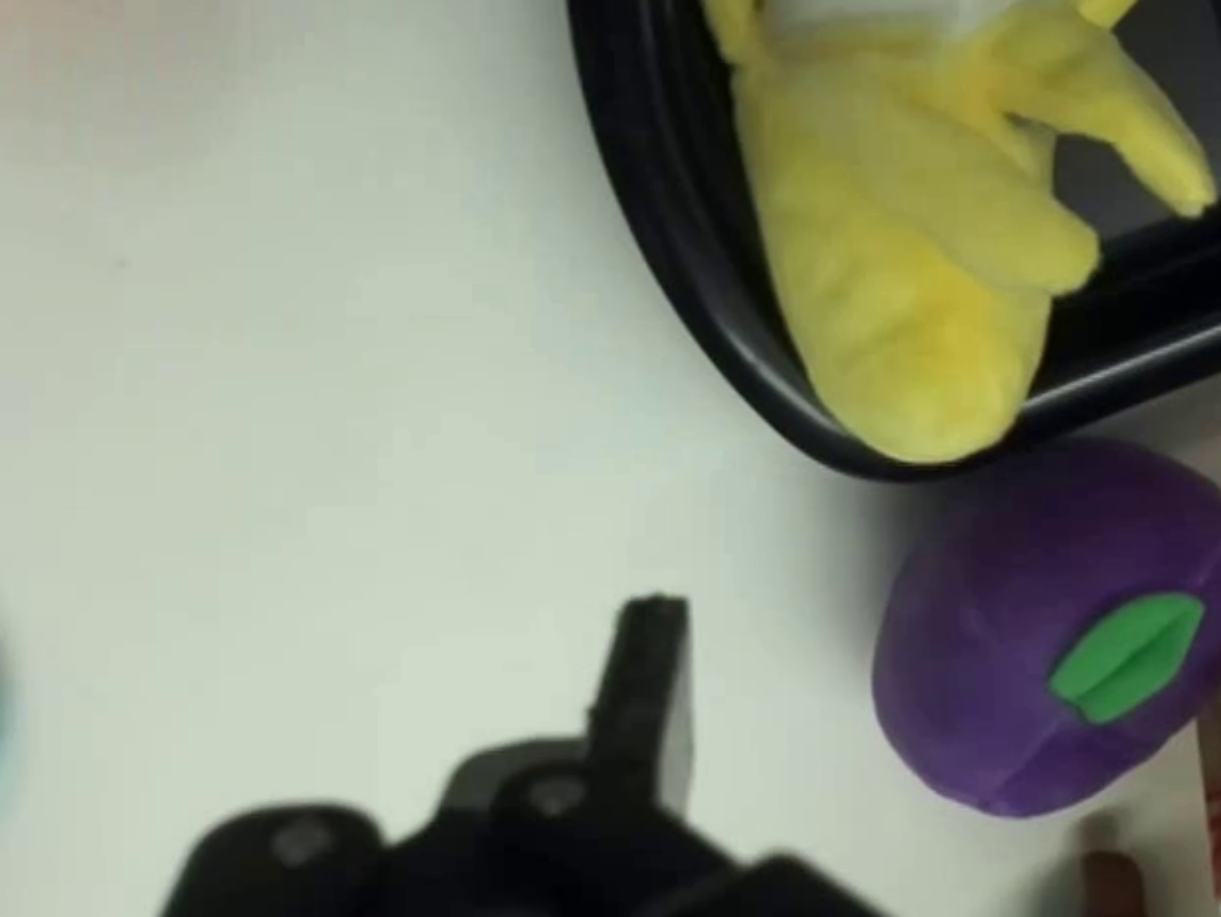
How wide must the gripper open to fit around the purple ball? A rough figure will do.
Around 8 cm.
